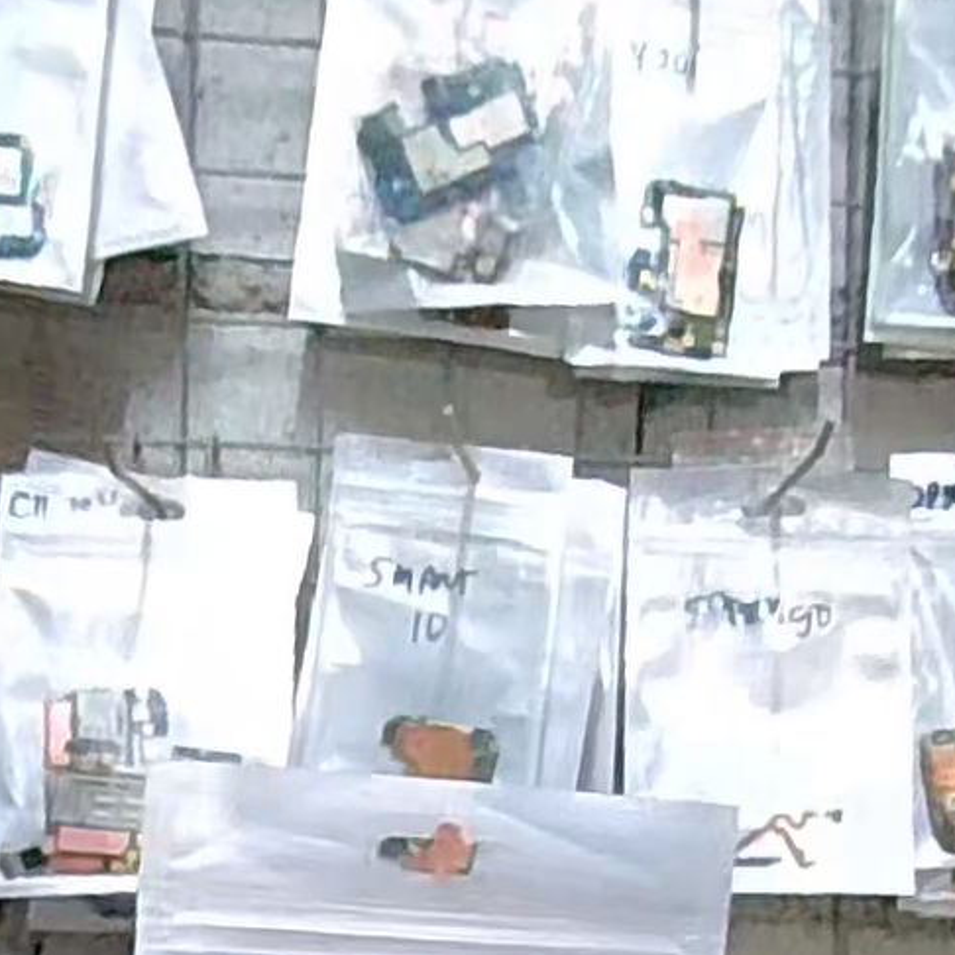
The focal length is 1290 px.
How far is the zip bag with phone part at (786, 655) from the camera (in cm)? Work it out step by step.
Endpoints: (767, 467), (767, 894)
Actual span ≈ 15.8 cm
Span in pixels = 894 − 467 = 427 px
Depth = focal length × actual span ÷ span in pixels = 1290 × 15.8 ÷ 427 = 47.7 cm
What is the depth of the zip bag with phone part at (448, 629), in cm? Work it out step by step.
Endpoints: (450, 446), (417, 775)
Actual span ≈ 11.4 cm
Span in pixels = √((450 − 417)² + (775 − 446)²) = 331 px
Depth = focal length × actual span ÷ span in pixels = 1290 × 11.4 ÷ 331 = 44.4 cm
